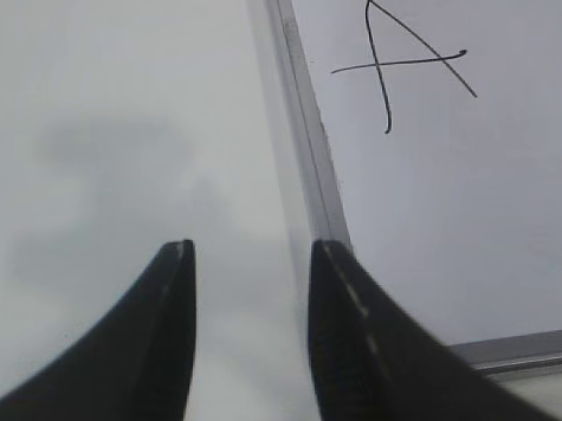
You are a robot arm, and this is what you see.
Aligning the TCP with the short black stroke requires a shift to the right.
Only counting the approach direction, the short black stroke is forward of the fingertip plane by 33.7 cm.
